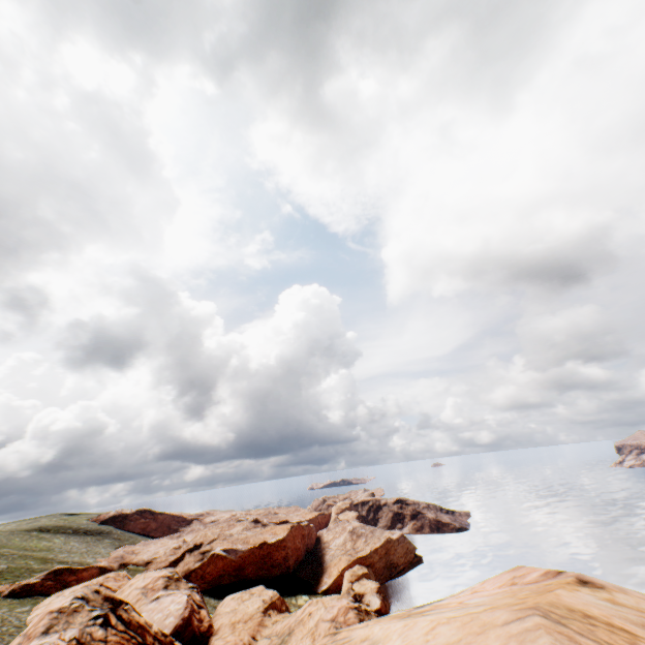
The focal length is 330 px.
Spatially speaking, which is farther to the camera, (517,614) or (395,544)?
(395,544)

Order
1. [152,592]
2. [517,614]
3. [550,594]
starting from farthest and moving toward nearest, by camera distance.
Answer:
[152,592] > [550,594] > [517,614]

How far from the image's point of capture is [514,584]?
22.7 ft

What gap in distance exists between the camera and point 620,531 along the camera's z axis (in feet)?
258

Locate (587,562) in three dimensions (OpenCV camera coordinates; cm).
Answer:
(5205, 4792, 6410)

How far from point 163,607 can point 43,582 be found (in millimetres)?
23563

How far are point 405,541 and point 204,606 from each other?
150ft

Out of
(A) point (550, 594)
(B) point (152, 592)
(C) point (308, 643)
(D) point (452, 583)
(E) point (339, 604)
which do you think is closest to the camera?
(A) point (550, 594)

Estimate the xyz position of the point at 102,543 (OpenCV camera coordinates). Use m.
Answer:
(-49.19, 50.26, 73.18)

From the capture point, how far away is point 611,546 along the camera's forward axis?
232 feet

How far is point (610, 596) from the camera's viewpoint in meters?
4.71

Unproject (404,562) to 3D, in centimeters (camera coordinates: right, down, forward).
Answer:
(1756, 5216, 6977)

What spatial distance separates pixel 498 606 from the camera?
4358 mm

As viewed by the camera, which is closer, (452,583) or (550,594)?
(550,594)

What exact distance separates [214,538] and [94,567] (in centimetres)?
2292

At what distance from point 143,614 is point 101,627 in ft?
42.4

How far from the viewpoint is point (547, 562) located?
66506 mm

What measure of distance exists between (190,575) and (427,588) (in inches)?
1719

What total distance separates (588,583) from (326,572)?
77920 millimetres

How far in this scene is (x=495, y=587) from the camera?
730cm

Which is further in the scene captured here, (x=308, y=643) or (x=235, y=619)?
(x=235, y=619)

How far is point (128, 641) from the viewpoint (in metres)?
29.1

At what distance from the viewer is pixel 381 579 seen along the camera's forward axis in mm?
66382
